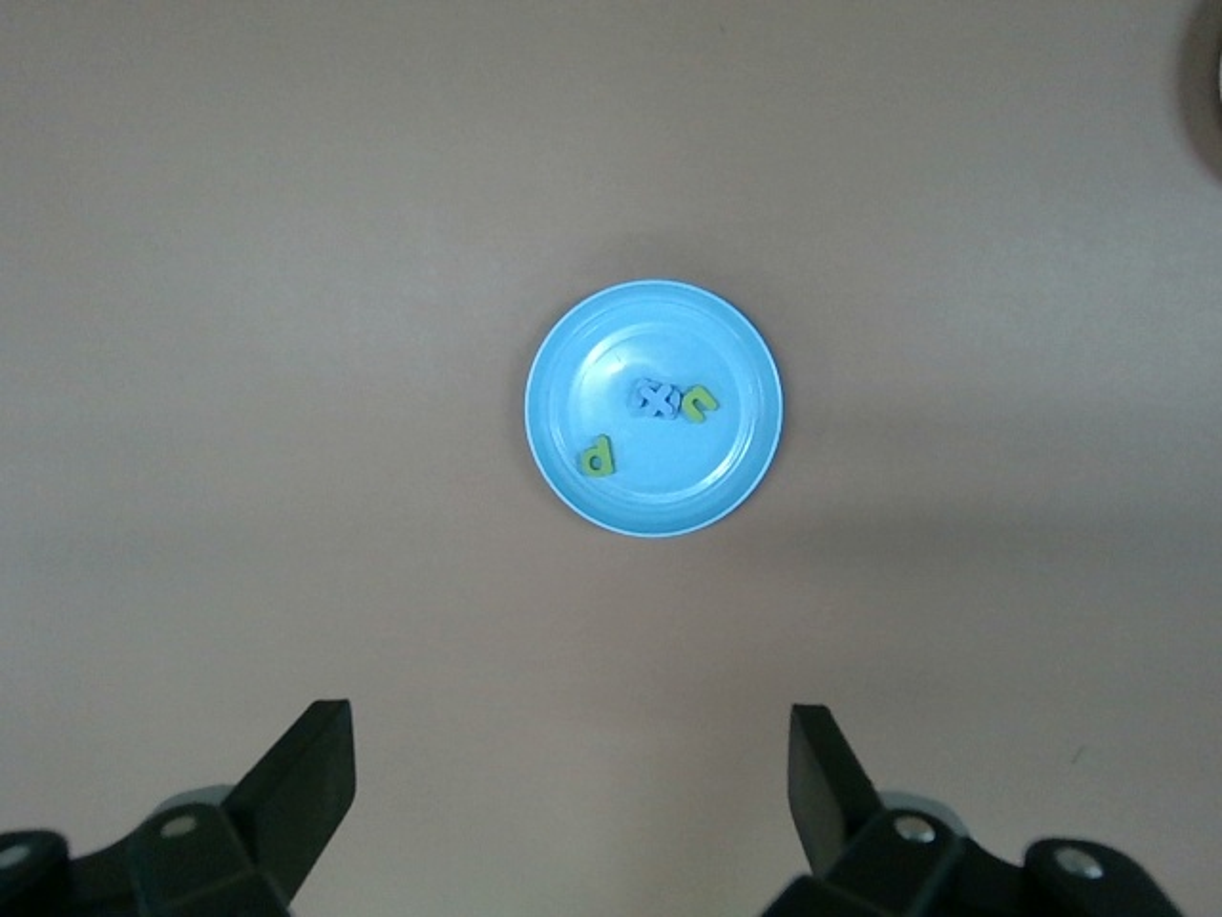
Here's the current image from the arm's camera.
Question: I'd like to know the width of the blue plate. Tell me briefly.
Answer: Somewhere near 20 centimetres.

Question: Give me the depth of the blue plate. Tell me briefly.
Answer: Looks like 59 centimetres.

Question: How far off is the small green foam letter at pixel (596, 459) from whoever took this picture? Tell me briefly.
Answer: I'd estimate 60 centimetres.

